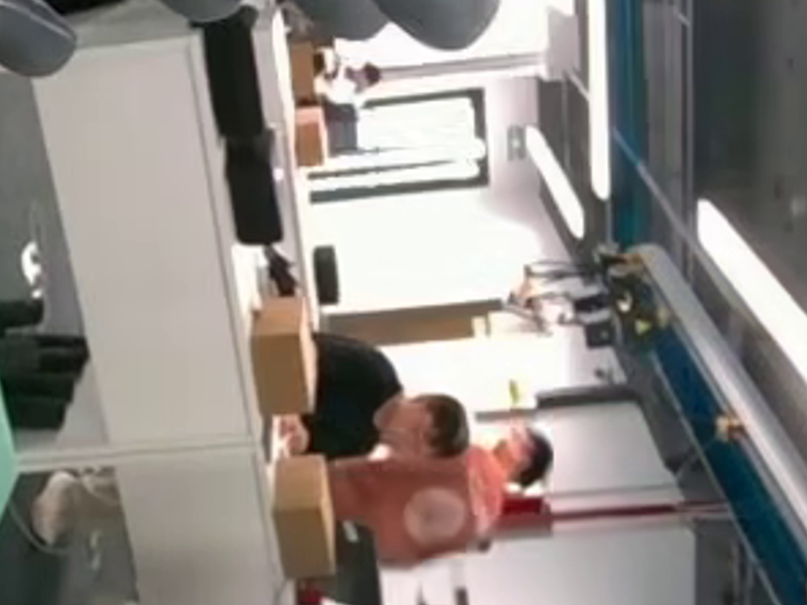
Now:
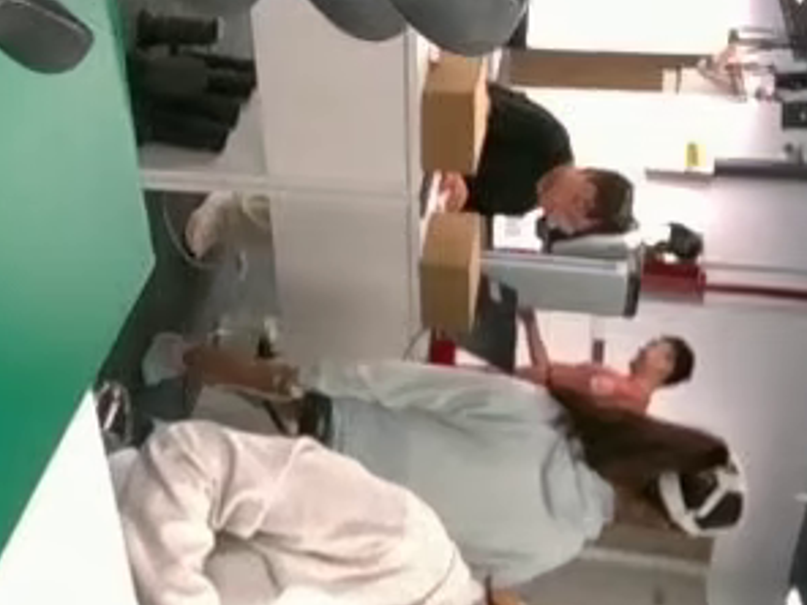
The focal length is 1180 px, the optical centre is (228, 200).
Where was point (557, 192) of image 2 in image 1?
[396, 423]
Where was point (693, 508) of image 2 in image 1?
out of view
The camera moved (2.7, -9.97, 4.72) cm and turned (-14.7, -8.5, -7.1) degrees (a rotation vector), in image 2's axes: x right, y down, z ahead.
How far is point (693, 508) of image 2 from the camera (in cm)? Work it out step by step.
Match in image 1: out of view, so can't triangulate
Depth by eye ≈ 225.0 cm
